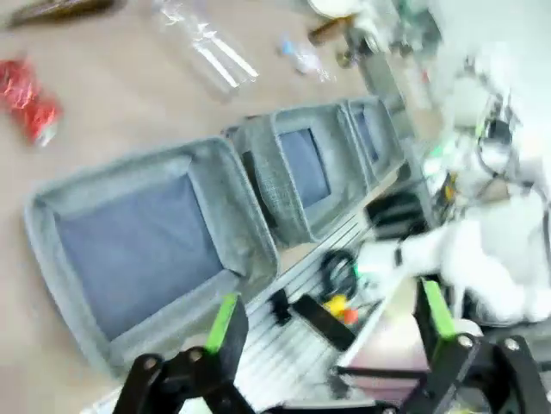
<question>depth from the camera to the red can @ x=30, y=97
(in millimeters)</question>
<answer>264 millimeters</answer>
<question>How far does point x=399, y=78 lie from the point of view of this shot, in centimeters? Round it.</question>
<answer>167 centimeters</answer>
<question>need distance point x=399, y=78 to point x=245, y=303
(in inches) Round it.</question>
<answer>69 inches</answer>
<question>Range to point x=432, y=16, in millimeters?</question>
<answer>1855 millimeters</answer>
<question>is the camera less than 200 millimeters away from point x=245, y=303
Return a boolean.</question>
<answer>False</answer>
